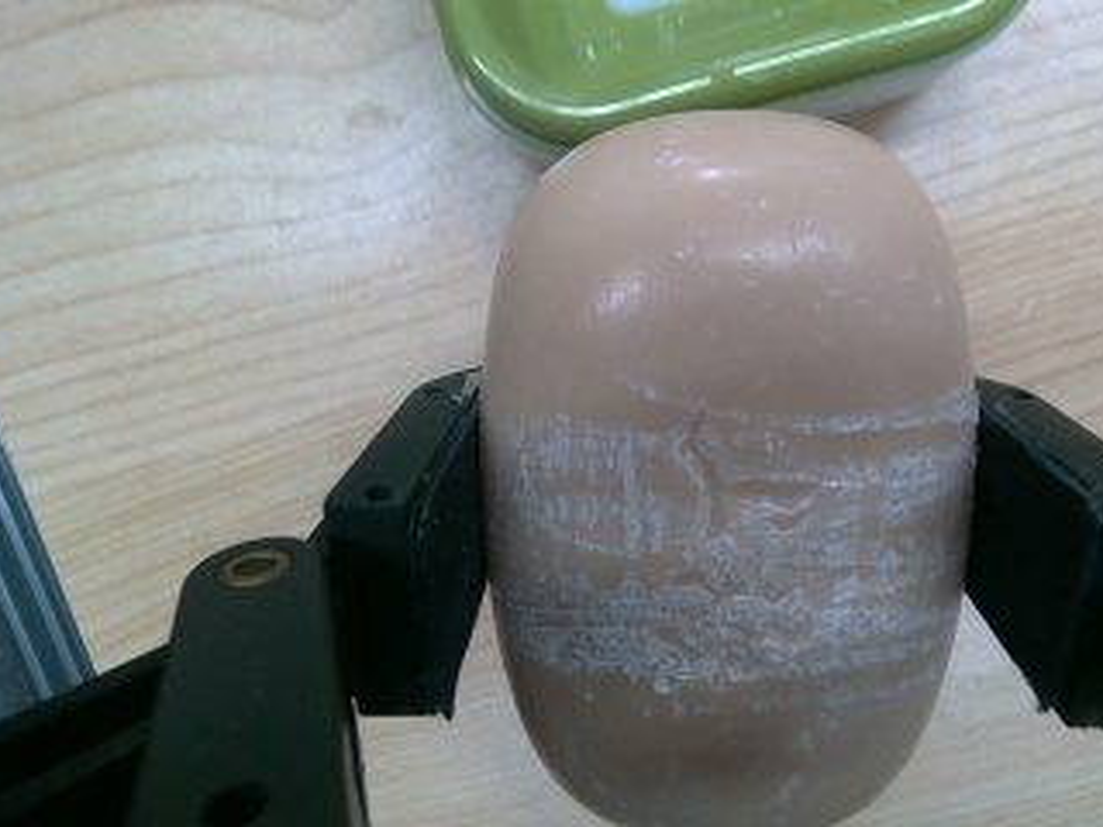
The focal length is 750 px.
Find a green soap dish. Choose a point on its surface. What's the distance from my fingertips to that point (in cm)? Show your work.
Where the fingertips would meet: pixel (709, 456), depth ≈ 11.2 cm
Green soap dish: pixel (704, 53), depth ≈ 10.9 cm
Ahead = object depth - fingertip depth = 10.9 - 11.2 = -0.3 cm
Right of the fingertips ≈ -0.1 cm
Down from the fingertips ≈ -6.0 cm
Total distance = sqrt(ahead^2 + right^2 + down^2) = sqrt((-0.3)^2 + (-0.1)^2 + (-6.0)^2) = 6.0 cm
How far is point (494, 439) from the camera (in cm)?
8.1
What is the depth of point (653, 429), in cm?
7.0
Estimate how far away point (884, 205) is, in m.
0.07
